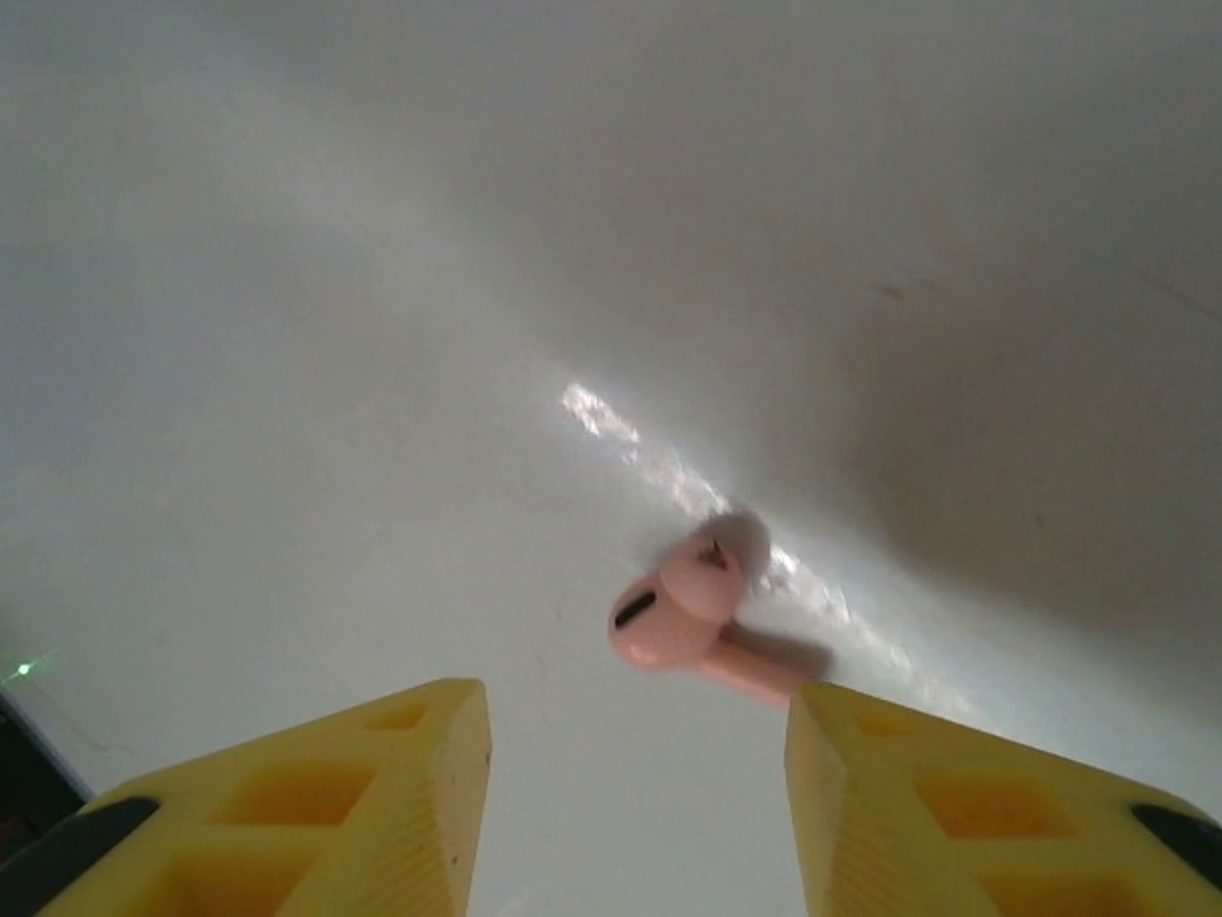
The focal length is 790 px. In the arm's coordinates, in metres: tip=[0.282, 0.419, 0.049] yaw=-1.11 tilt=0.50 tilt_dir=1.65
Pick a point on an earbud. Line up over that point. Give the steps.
Earbud: pixel (668, 620)
Where the gripper would land: (712, 625)
Error right in the image ≈ -0.007 m
Error up in the image ≈ 0.000 m
Image right, in the arm's axes = (cos(yaw), sin(yaw)) = (cos(-1.11), sin(-1.11)) = (0.445, -0.896)
Image up, in the arm's axes = (-sin(yaw), cos(yaw)) = (0.896, 0.445)
Move = error right × image right + error up × image up = -0.007 × (0.445, -0.896) + 0.000 × (0.896, 0.445) = (-0.003, 0.006) m
Target = tip + move = (0.282, 0.419) + (-0.003, 0.006) = (0.279, 0.425) m
Length of the move = √((-0.003)² + 0.006²) = 0.007 m
Lined up to begin with (within 0.02 m)? 0.007 < 0.02, so yes
